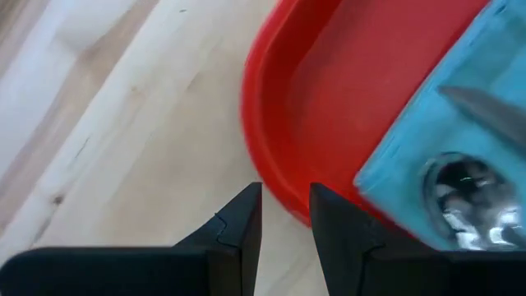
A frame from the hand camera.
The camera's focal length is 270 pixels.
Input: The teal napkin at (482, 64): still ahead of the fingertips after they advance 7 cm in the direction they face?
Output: no
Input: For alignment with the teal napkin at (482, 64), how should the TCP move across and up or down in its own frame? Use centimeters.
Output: Shift 8.7 cm right and 5.1 cm up.
